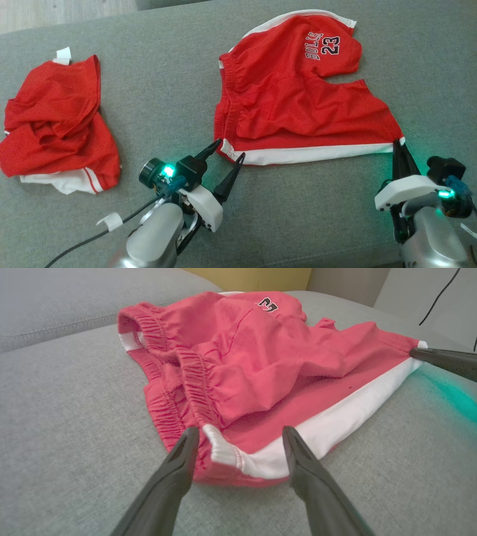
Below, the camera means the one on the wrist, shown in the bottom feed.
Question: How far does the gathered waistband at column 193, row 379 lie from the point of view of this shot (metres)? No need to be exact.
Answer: Approx. 0.14 m.

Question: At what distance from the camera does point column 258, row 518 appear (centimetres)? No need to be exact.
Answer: Approx. 11 cm.

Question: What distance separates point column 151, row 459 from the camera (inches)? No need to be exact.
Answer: Approx. 5 in.

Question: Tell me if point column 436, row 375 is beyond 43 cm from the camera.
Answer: No.

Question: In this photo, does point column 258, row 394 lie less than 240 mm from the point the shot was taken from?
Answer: Yes.

